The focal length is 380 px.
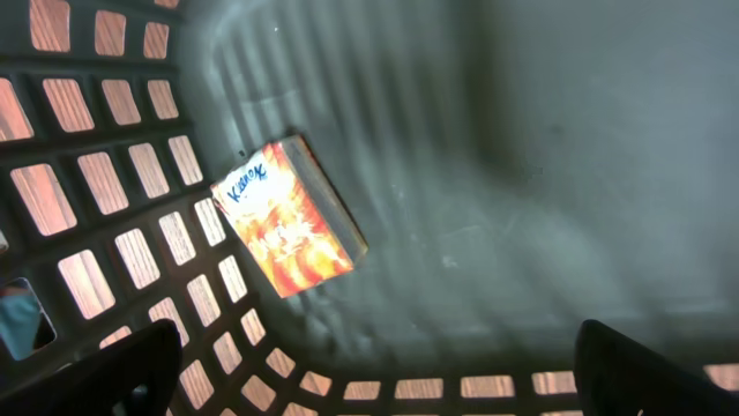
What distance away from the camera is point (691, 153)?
6.51 inches

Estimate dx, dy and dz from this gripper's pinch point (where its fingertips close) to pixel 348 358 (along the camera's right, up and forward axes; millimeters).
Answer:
(-14, -58, 136)

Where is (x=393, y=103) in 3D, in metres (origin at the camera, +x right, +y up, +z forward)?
(0.011, 0.054, 0.191)

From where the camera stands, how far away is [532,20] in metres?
0.166

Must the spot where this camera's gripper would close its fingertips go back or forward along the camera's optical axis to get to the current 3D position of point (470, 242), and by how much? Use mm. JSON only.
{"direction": "forward", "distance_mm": 107}

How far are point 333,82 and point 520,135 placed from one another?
9.8 centimetres

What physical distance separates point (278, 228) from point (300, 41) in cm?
9.7

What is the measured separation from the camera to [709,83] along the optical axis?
0.515 feet

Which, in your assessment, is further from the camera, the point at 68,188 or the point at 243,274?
the point at 243,274

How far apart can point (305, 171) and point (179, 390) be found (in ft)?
0.387

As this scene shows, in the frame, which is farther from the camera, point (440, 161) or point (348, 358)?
point (348, 358)

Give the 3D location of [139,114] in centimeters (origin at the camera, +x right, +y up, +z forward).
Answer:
(-11.1, 4.5, 17.7)

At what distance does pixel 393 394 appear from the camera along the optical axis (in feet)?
0.668

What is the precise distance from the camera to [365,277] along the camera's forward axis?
22.3cm

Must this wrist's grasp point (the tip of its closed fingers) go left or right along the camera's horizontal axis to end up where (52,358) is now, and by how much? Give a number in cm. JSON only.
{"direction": "left", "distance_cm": 11.2}

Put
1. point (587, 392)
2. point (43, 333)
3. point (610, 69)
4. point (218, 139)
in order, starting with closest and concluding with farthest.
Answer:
point (587, 392) → point (43, 333) → point (610, 69) → point (218, 139)

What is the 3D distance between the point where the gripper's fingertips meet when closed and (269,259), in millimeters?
117

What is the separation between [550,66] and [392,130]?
0.079m

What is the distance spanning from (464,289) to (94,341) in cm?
17.2

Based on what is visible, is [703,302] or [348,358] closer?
[703,302]

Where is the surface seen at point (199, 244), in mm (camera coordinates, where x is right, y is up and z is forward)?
(-91, -18, 197)

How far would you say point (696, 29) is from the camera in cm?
15.3

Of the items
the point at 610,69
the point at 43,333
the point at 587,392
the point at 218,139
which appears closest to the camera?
the point at 587,392

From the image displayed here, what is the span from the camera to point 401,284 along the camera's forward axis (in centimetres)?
21.8

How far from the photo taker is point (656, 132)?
0.546 feet

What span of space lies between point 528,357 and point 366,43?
18.2 centimetres

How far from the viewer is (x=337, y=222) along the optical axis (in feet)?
0.647
